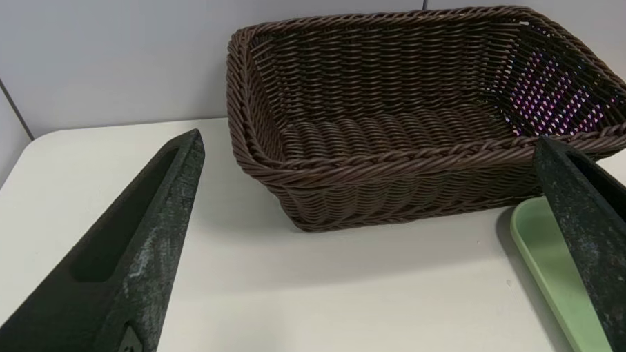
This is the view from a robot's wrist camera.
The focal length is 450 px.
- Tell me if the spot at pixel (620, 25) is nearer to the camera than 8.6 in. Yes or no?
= no
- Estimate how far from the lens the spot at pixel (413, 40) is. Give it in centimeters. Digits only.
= 41.2
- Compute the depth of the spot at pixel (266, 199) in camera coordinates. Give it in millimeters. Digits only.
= 389
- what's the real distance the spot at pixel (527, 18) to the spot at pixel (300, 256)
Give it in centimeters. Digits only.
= 30.4
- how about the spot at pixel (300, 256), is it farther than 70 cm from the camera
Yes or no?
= no
